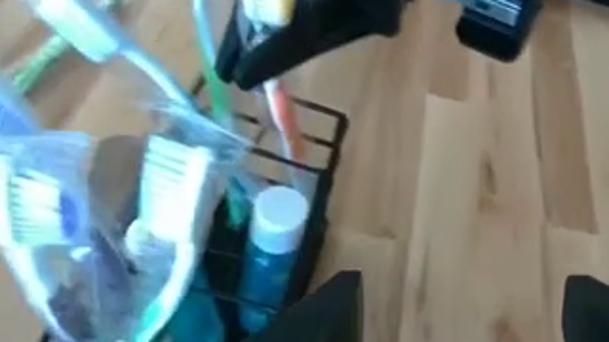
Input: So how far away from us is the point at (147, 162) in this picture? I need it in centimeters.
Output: Roughly 16.1 cm.
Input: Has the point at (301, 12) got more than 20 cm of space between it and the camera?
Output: Yes.
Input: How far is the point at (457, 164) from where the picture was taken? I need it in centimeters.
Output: Roughly 43.3 cm.
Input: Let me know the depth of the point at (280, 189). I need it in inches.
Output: Roughly 10.6 in.
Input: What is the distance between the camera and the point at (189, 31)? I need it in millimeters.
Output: Roughly 489 mm.
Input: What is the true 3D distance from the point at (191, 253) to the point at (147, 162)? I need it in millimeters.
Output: Roughly 32 mm.
